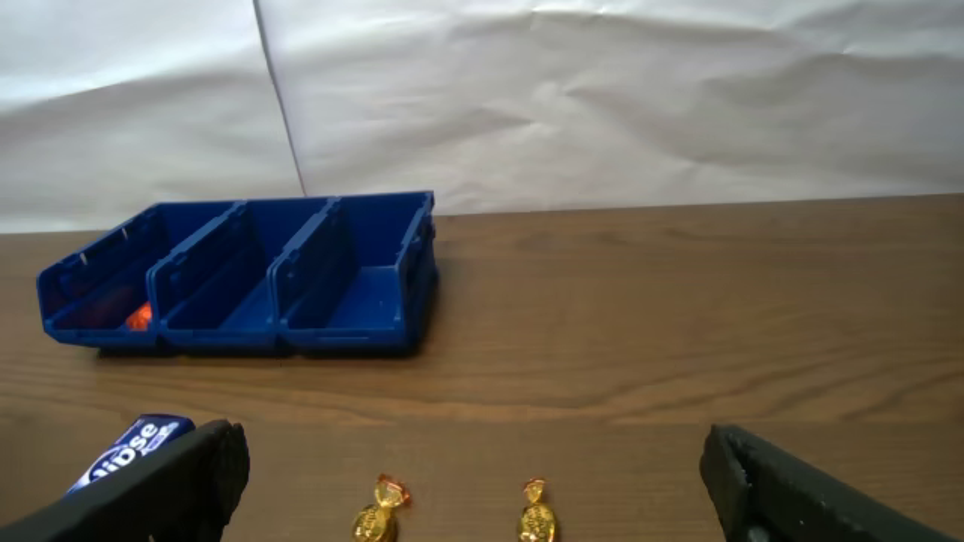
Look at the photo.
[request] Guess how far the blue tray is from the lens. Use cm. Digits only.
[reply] 36.5
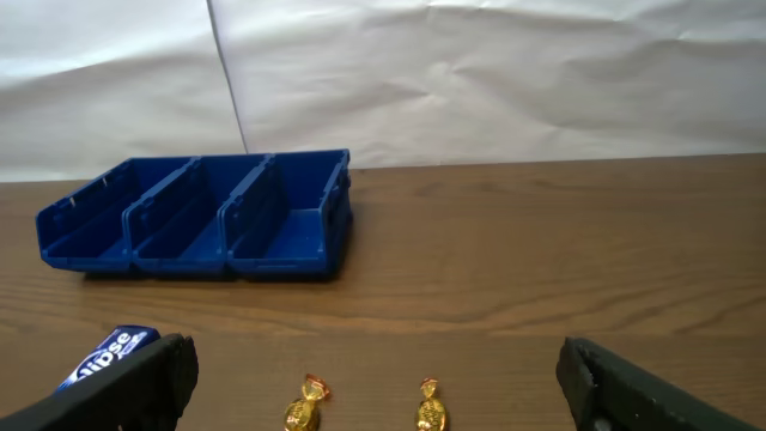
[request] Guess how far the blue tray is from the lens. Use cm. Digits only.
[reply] 36.6
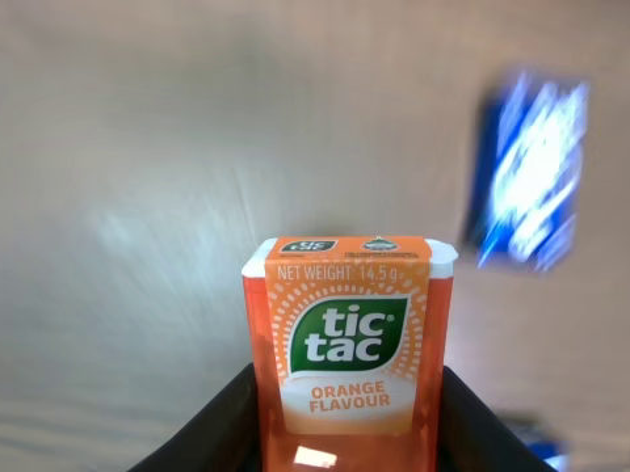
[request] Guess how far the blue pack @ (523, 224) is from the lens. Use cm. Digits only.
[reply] 22.1
